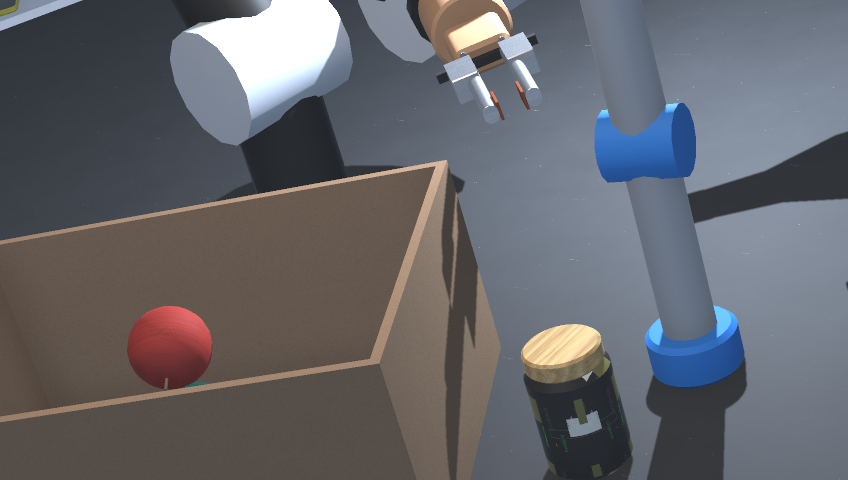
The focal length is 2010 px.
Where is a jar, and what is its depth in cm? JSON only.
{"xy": [576, 402], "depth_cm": 137.4}
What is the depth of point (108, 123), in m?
2.338
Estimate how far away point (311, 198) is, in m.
1.568
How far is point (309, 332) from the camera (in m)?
1.627
